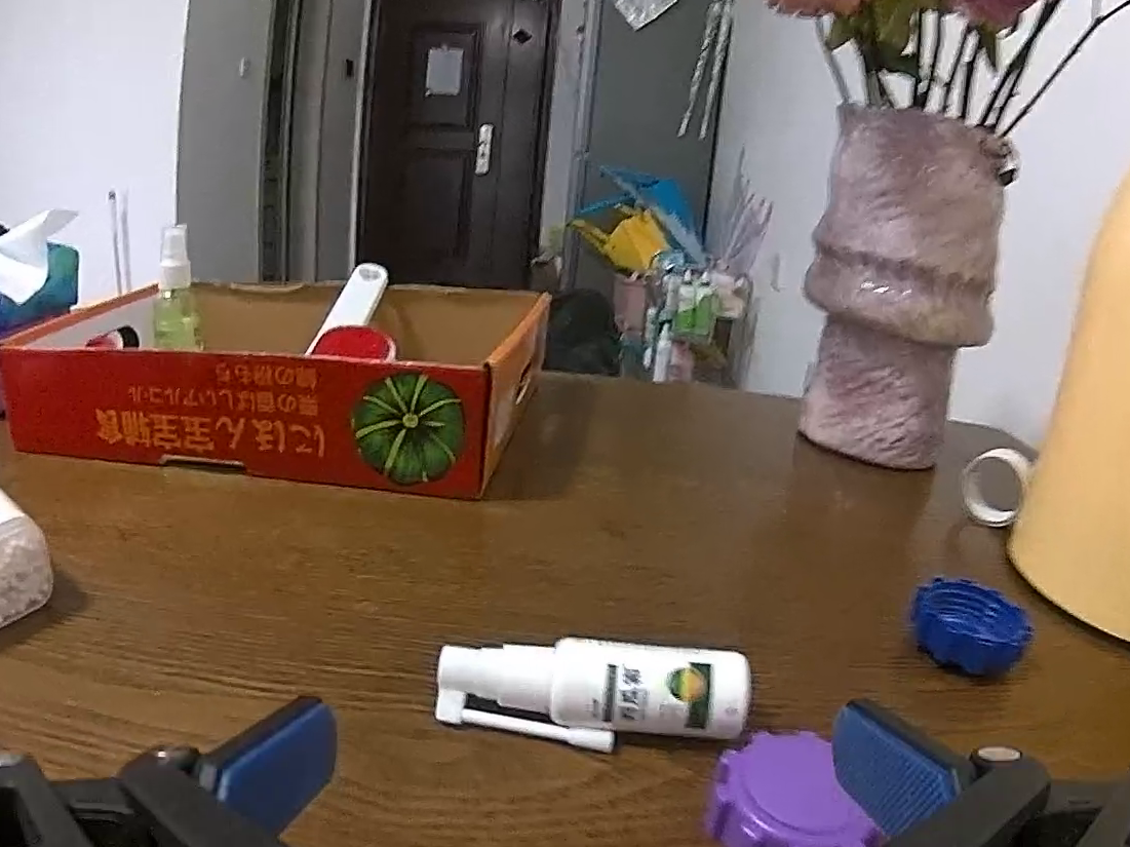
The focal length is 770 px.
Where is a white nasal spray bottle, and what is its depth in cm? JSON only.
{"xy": [601, 693], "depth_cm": 22.9}
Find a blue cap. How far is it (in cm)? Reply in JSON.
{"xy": [968, 626], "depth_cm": 29.0}
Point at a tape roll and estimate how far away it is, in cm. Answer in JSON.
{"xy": [997, 488], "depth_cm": 43.6}
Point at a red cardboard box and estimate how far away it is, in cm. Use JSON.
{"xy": [247, 431], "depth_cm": 37.6}
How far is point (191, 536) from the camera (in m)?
0.328
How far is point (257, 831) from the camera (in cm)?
6.9
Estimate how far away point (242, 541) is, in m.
0.328
